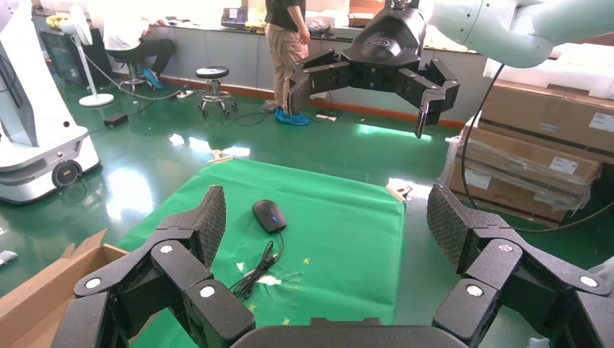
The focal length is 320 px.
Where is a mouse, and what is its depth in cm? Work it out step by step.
Position in the image: (268, 215)
Opposite edges: (258, 223), (279, 209)
Size in pixels = √((279 - 258)² + (223 - 209)²) = 25 px
True size ≈ 5.7 cm
Depth = focal length × true size / size in pixels = 320 × 5.7 / 25 = 73.0 cm
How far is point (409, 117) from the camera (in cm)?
314.6
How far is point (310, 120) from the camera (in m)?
3.072
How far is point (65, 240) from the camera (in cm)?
169.0
